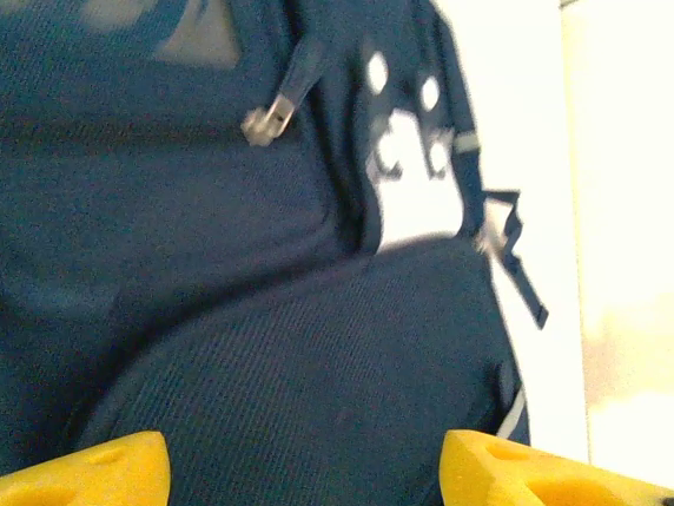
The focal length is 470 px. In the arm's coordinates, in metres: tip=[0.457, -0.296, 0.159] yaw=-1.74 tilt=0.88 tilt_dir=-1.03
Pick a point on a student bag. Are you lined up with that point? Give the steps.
Student bag: pixel (97, 212)
Going straight down, the gripper lands at: (196, 421)
Error right in the image ~ -0.025 m
Error up in the image ~ 0.056 m
Image right, in the arm's axes = (cos(yaw), sin(yaw)) = (cos(-1.74), sin(-1.74)) = (-0.168, -0.986)
Image up, in the arm's axes = (-sin(yaw), cos(yaw)) = (0.986, -0.168)
Move = error right * image right + error up * image up = -0.025 * (-0.168, -0.986) + 0.056 * (0.986, -0.168) = (0.059, 0.015) m
New position = tip + move = (0.457, -0.296) + (0.059, 0.015) = (0.516, -0.281) m
Length of the move = sqrt(0.059**2 + 0.015**2) = 0.061 m
Lined up (within 0.02 m)? 0.061 >= 0.02, so no
